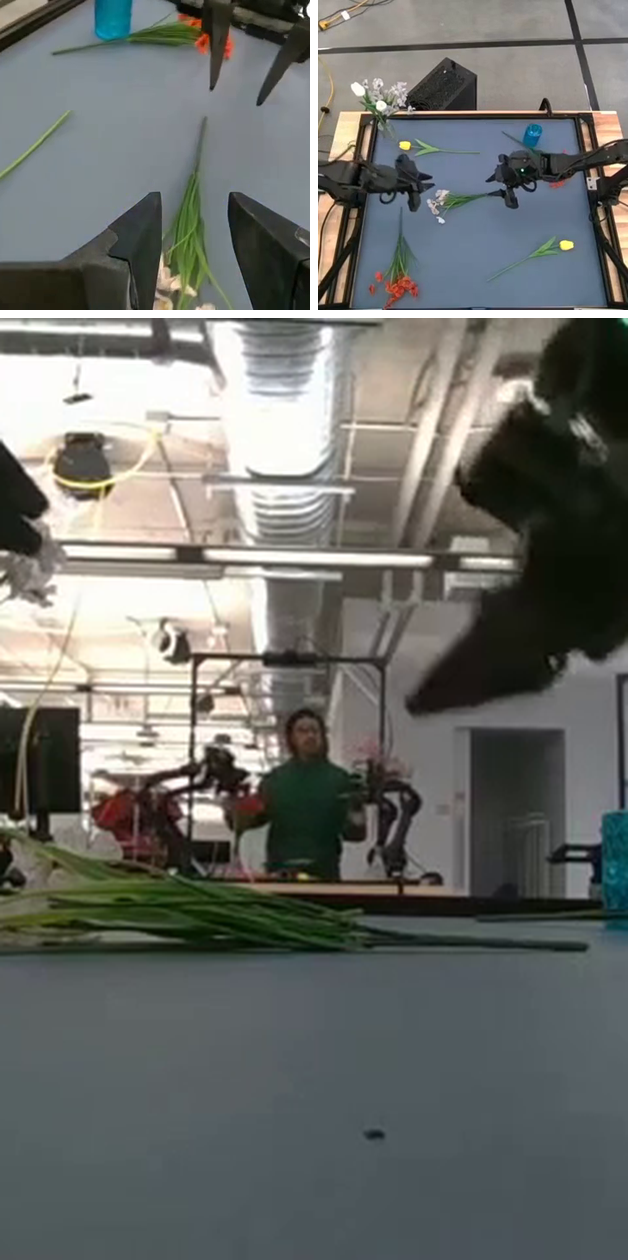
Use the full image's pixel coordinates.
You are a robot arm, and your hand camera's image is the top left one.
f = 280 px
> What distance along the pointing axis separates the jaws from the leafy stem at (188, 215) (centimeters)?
Close to 17 centimeters.
